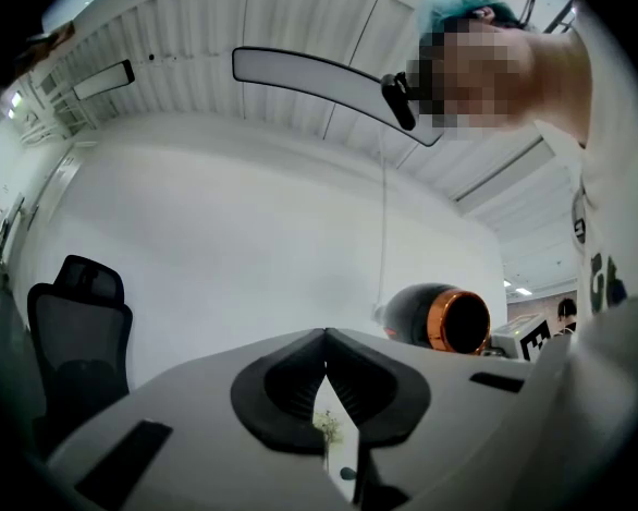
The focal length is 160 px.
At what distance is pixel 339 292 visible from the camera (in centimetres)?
90.4

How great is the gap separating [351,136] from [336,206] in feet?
2.245

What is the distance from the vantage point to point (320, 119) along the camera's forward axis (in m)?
1.077

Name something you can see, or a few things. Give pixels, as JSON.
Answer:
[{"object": "dryer", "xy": [440, 316]}]

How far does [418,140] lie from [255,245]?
1.102 meters

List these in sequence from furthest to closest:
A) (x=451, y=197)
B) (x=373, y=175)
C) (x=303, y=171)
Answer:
(x=451, y=197), (x=373, y=175), (x=303, y=171)

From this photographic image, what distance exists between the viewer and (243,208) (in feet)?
3.013

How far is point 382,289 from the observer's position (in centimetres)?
96.7

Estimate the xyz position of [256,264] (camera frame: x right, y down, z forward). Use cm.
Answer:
(-33.5, 4.7, 84.9)

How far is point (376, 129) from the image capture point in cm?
105.2

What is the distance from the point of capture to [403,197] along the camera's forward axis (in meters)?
1.247

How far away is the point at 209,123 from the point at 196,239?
3.694 feet

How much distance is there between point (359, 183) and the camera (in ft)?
3.847

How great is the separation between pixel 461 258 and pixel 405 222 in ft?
2.377

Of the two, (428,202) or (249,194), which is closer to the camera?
(249,194)

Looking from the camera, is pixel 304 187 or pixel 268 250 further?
pixel 304 187

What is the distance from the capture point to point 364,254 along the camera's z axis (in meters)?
1.007

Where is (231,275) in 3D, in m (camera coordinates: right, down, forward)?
(-0.459, 0.103, 0.804)
